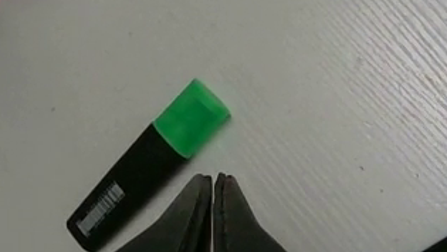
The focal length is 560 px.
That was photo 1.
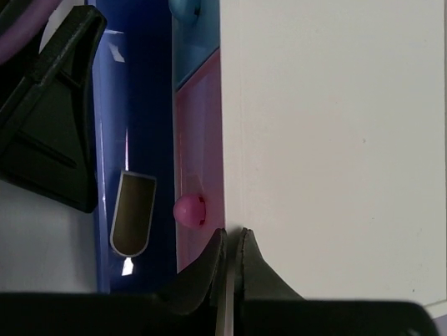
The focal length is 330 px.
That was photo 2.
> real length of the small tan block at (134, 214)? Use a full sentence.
The actual length of the small tan block at (134, 214) is close to 0.069 metres.
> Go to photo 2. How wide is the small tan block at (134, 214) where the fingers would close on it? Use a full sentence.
For the small tan block at (134, 214), the width is 0.029 metres.
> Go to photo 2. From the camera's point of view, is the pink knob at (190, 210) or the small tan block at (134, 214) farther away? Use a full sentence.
Of the pair the small tan block at (134, 214) and the pink knob at (190, 210), the one farther out is the small tan block.
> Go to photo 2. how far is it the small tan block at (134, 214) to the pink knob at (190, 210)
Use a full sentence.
The actual distance between the small tan block at (134, 214) and the pink knob at (190, 210) is close to 0.121 metres.
